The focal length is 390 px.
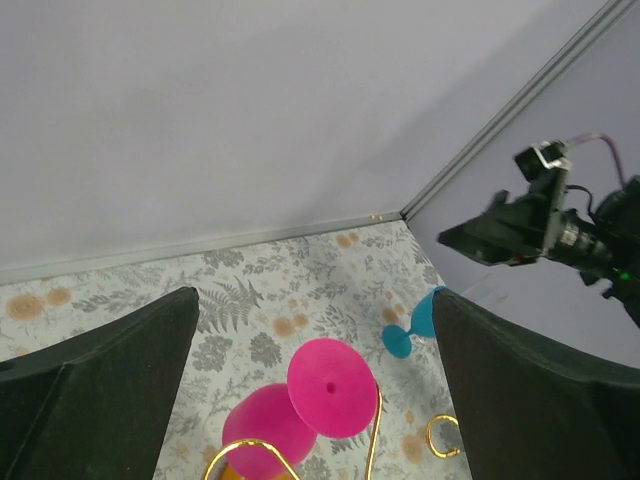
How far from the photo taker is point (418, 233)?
44.84 inches

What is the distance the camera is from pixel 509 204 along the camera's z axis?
1.387 ft

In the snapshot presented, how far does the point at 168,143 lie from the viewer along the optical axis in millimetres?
498

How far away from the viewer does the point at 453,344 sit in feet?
0.418

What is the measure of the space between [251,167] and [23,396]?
1.923ft

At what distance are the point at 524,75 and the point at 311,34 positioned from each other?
0.566 meters

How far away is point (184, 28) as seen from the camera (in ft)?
1.260

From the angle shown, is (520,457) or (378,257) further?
(378,257)

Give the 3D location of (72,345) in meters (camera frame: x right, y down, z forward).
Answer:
(-0.058, 0.023, 0.089)

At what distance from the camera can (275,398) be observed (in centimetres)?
34.4

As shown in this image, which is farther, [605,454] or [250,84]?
[250,84]

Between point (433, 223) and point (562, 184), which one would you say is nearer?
point (562, 184)

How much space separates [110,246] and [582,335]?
3.179 feet

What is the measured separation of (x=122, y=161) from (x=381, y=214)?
2.376ft

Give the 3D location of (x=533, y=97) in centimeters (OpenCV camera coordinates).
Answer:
(46.4, -32.5, 84.7)

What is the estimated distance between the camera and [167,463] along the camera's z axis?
0.504 meters

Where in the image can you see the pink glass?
(330, 386)

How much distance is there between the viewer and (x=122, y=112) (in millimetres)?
429
